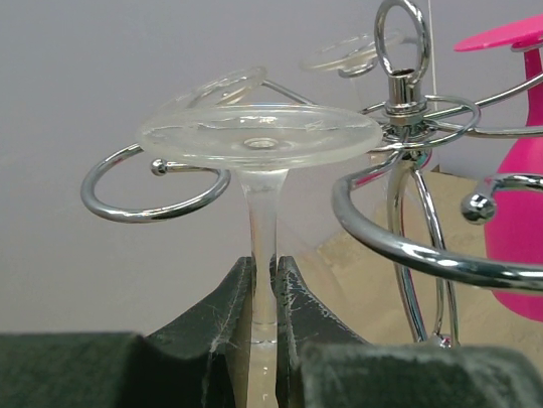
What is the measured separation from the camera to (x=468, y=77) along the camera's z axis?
70.7cm

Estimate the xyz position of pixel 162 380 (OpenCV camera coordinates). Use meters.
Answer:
(-0.011, 0.017, 0.039)

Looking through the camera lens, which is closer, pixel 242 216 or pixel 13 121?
pixel 13 121

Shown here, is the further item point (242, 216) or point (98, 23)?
point (242, 216)

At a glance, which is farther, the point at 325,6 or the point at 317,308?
the point at 325,6

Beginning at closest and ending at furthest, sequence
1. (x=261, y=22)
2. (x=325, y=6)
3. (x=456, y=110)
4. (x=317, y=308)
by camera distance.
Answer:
(x=317, y=308)
(x=456, y=110)
(x=261, y=22)
(x=325, y=6)

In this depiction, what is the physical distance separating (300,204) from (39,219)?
14.08 inches

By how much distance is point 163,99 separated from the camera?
465 mm

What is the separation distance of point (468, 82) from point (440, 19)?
12.6 centimetres

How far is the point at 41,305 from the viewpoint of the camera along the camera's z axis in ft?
1.427

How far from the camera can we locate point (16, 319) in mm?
423

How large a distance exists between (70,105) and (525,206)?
41.6 cm

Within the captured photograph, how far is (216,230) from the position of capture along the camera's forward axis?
548 mm

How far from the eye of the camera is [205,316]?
0.295ft

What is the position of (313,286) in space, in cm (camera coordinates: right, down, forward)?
(6.2, 12.2, 57.8)

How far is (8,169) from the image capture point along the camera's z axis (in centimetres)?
39.1

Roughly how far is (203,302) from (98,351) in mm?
68

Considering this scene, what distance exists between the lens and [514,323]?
43.2cm

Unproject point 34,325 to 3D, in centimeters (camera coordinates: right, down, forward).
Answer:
(-25.8, 13.3, 43.5)

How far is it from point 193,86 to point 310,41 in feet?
0.656

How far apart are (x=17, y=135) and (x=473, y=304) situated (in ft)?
1.772

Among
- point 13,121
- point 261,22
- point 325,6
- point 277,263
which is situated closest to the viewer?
point 277,263

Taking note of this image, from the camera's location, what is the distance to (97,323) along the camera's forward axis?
0.476 meters
